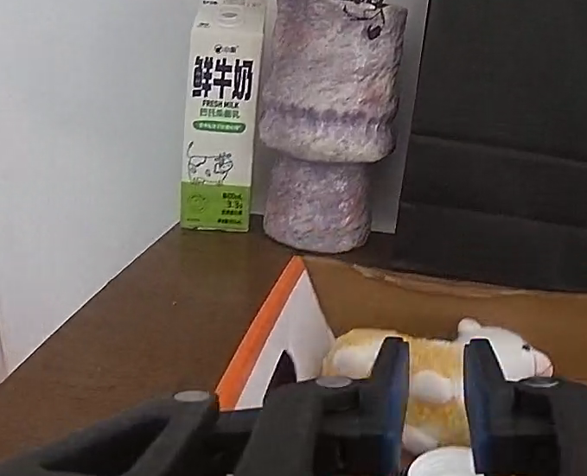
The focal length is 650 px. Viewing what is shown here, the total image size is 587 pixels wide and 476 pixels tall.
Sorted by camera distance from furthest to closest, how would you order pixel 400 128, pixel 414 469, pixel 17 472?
pixel 400 128, pixel 414 469, pixel 17 472

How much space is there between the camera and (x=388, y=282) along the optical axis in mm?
422

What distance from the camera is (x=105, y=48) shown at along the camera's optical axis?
0.737 m

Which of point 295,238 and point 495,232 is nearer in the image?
point 495,232

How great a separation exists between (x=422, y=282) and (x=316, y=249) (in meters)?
0.223

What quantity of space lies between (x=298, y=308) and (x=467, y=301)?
0.365ft

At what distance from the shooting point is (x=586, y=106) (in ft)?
1.730

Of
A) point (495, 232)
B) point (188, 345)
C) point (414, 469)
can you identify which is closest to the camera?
point (414, 469)

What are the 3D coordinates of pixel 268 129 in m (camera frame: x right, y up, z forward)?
(-0.025, 0.102, 0.609)

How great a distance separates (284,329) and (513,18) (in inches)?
13.97

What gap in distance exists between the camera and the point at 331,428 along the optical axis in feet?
0.313

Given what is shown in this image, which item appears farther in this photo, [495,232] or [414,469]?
[495,232]

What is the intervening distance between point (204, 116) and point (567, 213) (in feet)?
1.186

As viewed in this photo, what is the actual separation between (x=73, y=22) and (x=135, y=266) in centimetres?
35.3

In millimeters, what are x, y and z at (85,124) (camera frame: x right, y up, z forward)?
(-265, 135, 773)

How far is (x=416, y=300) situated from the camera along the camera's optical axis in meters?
0.421

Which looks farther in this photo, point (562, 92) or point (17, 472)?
point (562, 92)

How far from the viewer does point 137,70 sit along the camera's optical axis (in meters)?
0.735

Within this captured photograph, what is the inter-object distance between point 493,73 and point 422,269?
19.4 cm

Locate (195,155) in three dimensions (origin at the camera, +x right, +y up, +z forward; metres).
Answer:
(-0.099, 0.081, 0.641)

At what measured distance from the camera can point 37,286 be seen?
871 millimetres

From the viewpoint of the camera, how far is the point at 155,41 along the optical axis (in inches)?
28.32

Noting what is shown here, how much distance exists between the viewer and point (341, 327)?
43.9 cm
